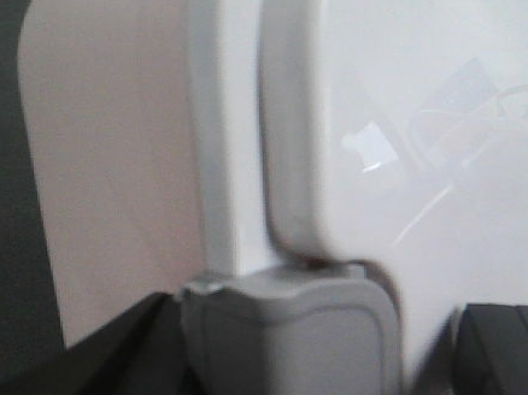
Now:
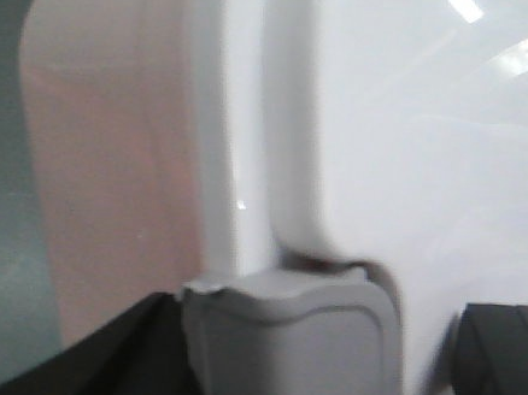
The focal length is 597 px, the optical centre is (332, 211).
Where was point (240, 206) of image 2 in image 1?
[238, 206]
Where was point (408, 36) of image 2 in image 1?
[404, 35]
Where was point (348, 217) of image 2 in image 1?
[346, 217]
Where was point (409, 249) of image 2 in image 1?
[407, 249]
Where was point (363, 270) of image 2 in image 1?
[362, 268]
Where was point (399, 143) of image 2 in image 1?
[397, 143]
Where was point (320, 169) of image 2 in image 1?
[316, 169]
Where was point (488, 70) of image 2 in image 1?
[487, 67]
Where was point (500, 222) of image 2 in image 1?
[500, 219]
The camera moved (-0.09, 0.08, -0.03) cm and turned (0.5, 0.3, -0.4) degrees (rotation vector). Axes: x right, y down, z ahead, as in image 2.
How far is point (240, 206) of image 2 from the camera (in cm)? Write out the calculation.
In image 1: (238, 206)
Lens distortion: small
With the camera's turn undone = (238, 206) rotated by (-0.5, -0.3, 0.4) degrees = (235, 211)
Shift in x = 235 - 240 = -5 px, too small to triangulate
Depth by eye: about 8.4 cm
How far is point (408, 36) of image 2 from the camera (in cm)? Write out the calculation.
In image 1: (404, 35)
Lens distortion: small
With the camera's turn undone = (404, 35) rotated by (-0.5, -0.3, 0.4) degrees = (402, 41)
Shift in x = 402 - 408 = -6 px, too small to triangulate
Depth by eye: about 9.2 cm
